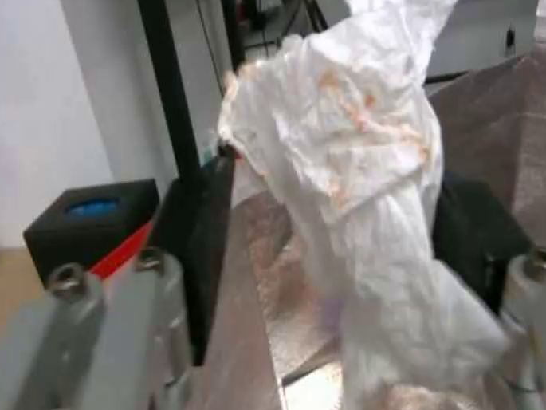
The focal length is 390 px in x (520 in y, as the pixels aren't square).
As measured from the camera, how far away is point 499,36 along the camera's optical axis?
8.280 feet

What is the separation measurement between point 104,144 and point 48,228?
151 millimetres

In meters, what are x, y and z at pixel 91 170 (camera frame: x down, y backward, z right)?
(-0.052, -0.767, -0.353)

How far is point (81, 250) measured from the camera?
0.679 m

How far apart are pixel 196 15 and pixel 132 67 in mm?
335

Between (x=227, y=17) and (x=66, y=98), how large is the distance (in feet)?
2.131

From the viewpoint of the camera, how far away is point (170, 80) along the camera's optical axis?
79.1 cm

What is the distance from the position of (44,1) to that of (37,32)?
47 millimetres

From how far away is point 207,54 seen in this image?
1162mm

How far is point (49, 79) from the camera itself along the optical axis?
70.4 cm

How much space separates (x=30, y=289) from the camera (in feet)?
2.438

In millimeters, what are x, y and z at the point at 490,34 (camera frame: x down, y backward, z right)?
(-868, -2525, 1480)

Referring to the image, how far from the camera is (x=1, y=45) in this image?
2.277 ft

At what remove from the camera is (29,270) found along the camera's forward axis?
79.5 cm

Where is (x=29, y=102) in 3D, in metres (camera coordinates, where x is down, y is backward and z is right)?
(-0.144, -0.730, -0.452)

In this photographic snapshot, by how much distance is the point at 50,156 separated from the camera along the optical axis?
0.771 meters

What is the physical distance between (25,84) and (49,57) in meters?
0.073

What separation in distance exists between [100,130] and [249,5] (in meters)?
1.509
